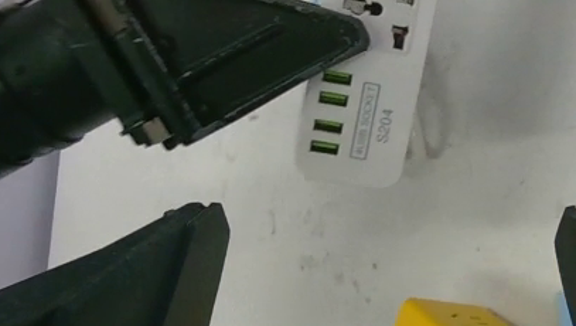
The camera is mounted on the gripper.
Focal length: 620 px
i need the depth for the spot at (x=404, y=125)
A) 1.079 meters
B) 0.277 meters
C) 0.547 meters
B) 0.277 meters

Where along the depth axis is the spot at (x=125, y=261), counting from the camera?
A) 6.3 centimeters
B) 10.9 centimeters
B) 10.9 centimeters

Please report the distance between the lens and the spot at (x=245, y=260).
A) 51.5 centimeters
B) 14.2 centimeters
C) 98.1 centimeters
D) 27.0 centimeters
A) 51.5 centimeters

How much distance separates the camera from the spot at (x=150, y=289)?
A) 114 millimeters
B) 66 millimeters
A) 114 millimeters

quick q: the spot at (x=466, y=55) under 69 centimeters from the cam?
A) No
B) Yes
B) Yes

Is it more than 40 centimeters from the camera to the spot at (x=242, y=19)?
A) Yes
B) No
B) No

